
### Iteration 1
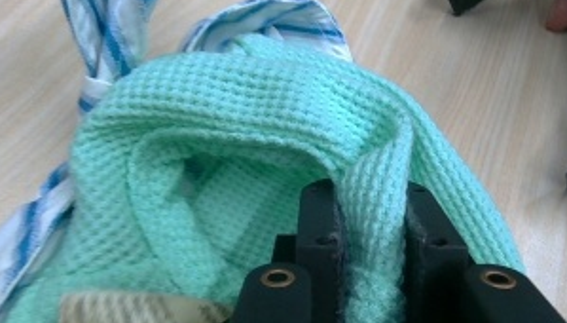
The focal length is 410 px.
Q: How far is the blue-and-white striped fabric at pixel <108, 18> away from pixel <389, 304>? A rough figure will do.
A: 110 mm
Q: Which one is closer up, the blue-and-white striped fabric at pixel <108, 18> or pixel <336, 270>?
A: pixel <336, 270>
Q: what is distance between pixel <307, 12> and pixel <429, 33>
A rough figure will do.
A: 80 mm
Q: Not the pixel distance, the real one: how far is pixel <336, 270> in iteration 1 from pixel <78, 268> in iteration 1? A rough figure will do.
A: 56 mm
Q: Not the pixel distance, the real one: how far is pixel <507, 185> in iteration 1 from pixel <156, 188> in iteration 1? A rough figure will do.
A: 116 mm

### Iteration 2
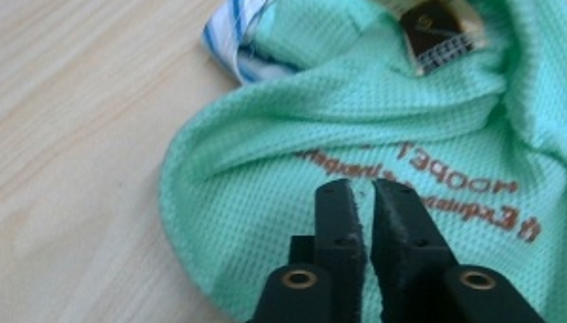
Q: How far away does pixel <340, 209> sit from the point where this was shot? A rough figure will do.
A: 85 mm
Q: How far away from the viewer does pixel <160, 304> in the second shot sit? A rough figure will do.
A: 123 mm
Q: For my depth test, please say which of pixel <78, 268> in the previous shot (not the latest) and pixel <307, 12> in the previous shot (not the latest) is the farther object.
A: pixel <307, 12> in the previous shot (not the latest)
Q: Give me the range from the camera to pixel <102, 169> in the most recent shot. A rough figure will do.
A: 143 mm
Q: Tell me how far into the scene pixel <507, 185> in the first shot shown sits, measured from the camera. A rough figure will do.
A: 139 mm
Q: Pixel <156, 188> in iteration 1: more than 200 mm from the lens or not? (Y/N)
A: N
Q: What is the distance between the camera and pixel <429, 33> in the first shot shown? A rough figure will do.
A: 176 mm
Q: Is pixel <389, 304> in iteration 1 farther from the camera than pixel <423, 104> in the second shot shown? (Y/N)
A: N
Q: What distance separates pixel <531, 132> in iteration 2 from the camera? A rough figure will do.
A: 107 mm
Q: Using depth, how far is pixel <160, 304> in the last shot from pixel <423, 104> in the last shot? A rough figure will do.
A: 96 mm
